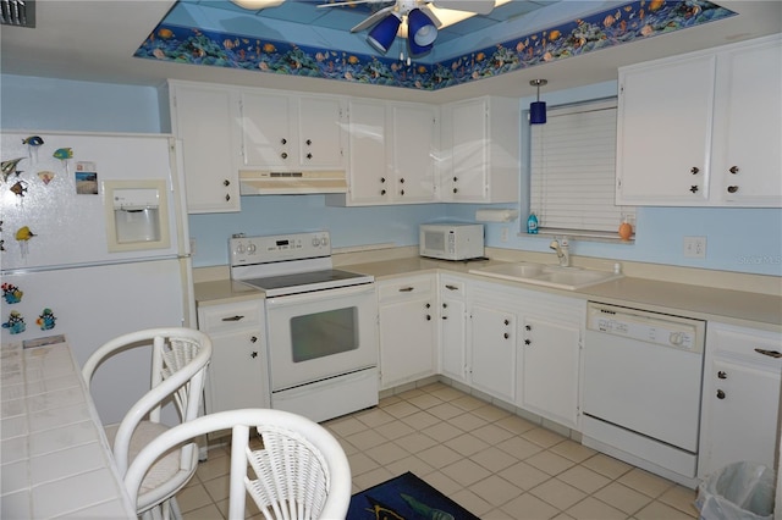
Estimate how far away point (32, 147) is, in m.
2.463
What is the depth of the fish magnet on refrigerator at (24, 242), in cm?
247.3
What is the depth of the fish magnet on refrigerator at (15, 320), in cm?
246.7
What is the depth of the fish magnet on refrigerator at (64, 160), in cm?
253.9
